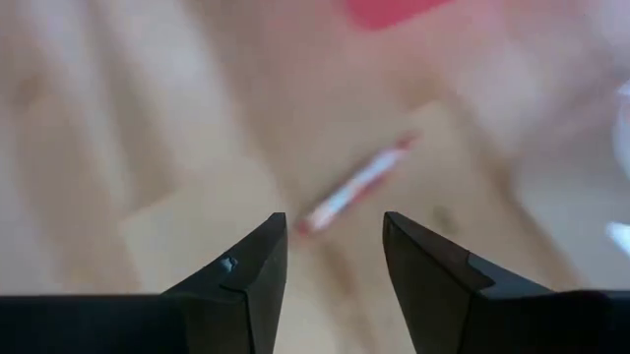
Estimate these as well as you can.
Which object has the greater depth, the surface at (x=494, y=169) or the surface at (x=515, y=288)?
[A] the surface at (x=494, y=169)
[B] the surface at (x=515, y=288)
A

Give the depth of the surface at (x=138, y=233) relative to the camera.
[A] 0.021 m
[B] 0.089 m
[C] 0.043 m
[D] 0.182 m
D

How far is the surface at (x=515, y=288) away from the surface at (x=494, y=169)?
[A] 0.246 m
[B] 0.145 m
B

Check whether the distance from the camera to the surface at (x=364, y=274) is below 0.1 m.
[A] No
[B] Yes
A

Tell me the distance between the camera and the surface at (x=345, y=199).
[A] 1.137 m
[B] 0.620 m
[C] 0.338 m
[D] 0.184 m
D

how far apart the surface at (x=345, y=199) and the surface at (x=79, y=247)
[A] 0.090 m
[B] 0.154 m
B

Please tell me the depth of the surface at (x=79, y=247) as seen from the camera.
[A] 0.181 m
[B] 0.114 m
A

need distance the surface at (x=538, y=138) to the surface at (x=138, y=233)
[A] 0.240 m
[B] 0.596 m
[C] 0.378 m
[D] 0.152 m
A

